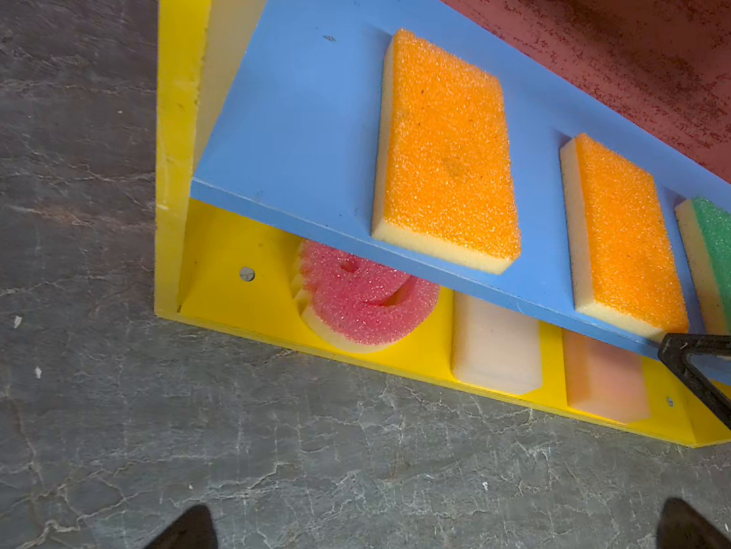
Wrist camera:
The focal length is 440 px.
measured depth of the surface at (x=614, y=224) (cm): 24.4
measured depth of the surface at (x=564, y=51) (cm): 50.5
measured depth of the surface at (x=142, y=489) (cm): 26.0
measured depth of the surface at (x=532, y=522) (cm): 32.7
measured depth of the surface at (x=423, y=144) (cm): 20.6
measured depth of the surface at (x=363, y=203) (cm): 20.7
